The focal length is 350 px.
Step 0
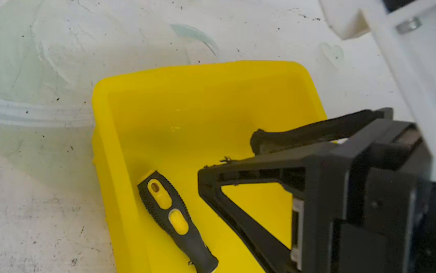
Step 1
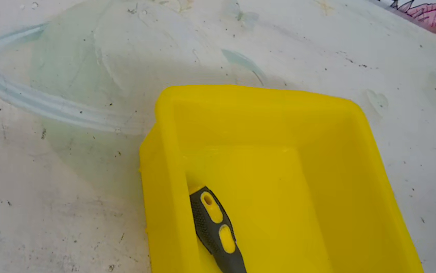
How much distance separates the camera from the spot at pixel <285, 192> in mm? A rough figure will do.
326 millimetres.
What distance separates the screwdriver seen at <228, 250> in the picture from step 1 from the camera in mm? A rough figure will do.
253 millimetres.
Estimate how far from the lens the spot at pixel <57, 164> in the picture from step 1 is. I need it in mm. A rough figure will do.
238 millimetres.
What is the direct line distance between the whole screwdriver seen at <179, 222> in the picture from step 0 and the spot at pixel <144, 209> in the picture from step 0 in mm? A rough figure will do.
33 millimetres.
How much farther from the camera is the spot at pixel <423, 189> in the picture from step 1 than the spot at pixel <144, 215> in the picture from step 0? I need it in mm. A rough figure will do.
165 millimetres.
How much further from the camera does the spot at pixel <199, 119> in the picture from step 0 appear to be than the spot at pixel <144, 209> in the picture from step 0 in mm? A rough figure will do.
43 millimetres.
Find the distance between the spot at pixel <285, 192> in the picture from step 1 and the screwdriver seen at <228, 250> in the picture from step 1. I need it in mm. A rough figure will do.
94 millimetres.
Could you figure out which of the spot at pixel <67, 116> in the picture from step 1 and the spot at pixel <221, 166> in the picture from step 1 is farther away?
The spot at pixel <221, 166> in the picture from step 1.
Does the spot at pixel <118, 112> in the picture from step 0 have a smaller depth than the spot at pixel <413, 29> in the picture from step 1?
Yes.
